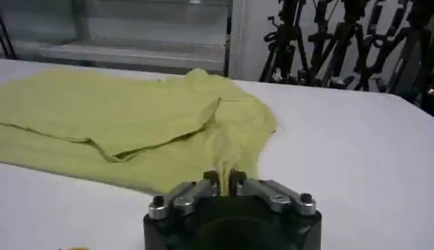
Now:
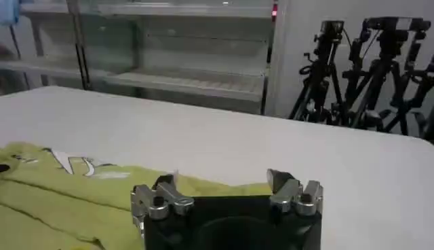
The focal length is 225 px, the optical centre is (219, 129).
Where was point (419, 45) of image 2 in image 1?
[381, 7]
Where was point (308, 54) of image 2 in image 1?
[272, 18]
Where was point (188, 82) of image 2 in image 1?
[142, 53]
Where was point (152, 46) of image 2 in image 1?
[98, 13]
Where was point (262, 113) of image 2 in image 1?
hidden
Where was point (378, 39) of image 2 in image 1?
[342, 0]
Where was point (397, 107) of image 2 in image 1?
[360, 73]
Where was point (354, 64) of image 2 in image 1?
[320, 26]
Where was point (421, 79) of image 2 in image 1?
[382, 43]
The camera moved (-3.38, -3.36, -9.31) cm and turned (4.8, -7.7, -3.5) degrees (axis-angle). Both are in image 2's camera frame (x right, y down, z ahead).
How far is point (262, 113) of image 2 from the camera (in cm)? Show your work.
Match in image 1: hidden, so can't triangulate
Depth by eye ~ 98.3 cm
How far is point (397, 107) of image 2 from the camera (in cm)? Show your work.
Match in image 1: (360, 73)
Lens distortion: small
With the camera's turn undone = (360, 73) rotated by (-4.8, 7.7, 3.5) degrees = (406, 98)
Parallax in x = 406 - 397 = 9 px, too small to triangulate
Depth by eye ~ 111.2 cm
